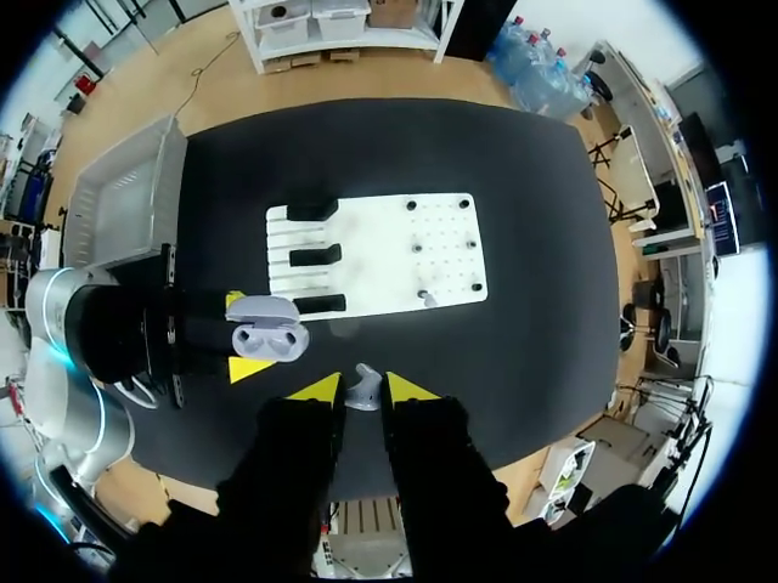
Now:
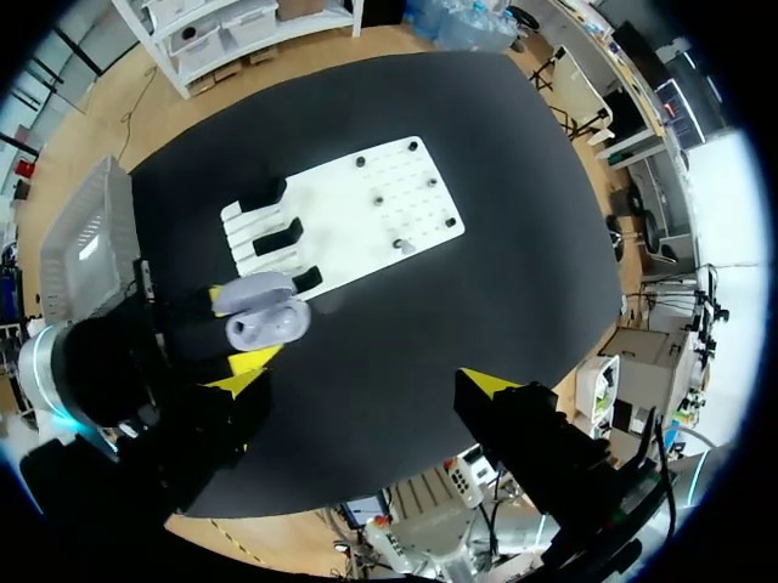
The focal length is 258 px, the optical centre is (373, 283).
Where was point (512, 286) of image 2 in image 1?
[513, 358]
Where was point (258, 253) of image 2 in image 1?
[292, 262]
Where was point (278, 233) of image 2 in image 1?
[316, 251]
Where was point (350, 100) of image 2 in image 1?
[419, 139]
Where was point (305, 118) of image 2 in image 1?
[372, 144]
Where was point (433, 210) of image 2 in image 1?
[464, 271]
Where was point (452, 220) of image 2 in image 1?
[479, 285]
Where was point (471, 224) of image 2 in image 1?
[494, 293]
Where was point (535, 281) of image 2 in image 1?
[536, 359]
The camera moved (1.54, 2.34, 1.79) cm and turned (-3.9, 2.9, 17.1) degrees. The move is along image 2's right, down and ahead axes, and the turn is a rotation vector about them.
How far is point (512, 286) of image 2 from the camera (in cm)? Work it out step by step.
Same point in image 1: (513, 358)
Lens distortion: too large to triangulate
Estimated depth ≈ 34.5 cm
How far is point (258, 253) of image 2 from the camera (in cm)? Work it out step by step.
Same point in image 1: (292, 262)
Lens distortion: too large to triangulate
Estimated depth ≈ 27.6 cm
